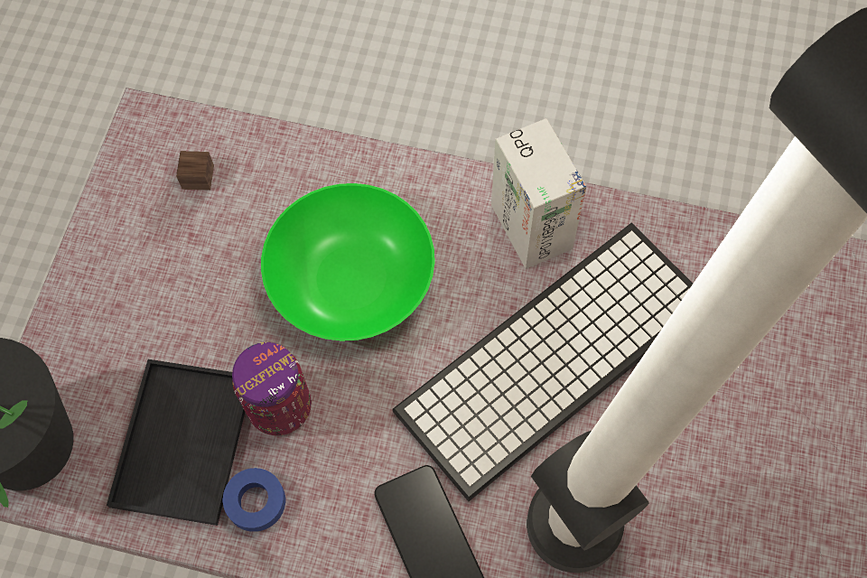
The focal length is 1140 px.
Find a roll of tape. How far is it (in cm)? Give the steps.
Location: (244, 485)
Edges: (240, 472), (268, 527)
Apparent size = sqrt((268 - 240)^2 + (527 - 472)^2) = 62 px
Real size ≈ 6.6 cm
Depth = focal length * real size / apparent size = 1140 * 6.6 / 62 = 121.4 cm
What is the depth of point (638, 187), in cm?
206.4
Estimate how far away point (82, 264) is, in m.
1.340
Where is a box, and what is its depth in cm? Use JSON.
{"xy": [536, 192], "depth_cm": 119.5}
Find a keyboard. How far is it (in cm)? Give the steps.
Location: (545, 361)
Edges: (430, 455), (668, 259)
Apparent size = sqrt((668 - 430)^2 + (455 - 259)^2) = 308 px
Real size ≈ 35.6 cm
Depth = focal length * real size / apparent size = 1140 * 35.6 / 308 = 131.8 cm
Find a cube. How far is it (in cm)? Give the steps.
Location: (195, 170)
Edges: (194, 188), (196, 151)
Apparent size = sqrt((196 - 194)^2 + (188 - 151)^2) = 37 px
Real size ≈ 4.4 cm
Depth = focal length * real size / apparent size = 1140 * 4.4 / 37 = 135.6 cm
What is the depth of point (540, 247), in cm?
128.8
